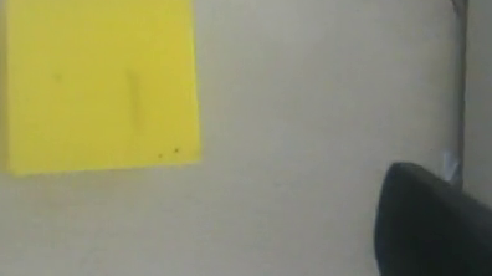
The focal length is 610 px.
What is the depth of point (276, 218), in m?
0.253
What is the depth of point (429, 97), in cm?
28.7
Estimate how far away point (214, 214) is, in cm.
24.6
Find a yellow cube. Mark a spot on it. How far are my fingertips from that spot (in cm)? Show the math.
Where the fingertips would meet: pixel (188, 236), depth ≈ 12.0 cm
Yellow cube: pixel (97, 76), depth ≈ 18.6 cm
Ahead = object depth - fingertip depth = 18.6 - 12.0 = 6.6 cm
Right of the fingertips ≈ -2.7 cm
Down from the fingertips ≈ -3.1 cm
Straight-line distance = sqrt(ahead^2 + right^2 + down^2) = sqrt(6.6^2 + (-2.7)^2 + (-3.1)^2) = 7.8 cm
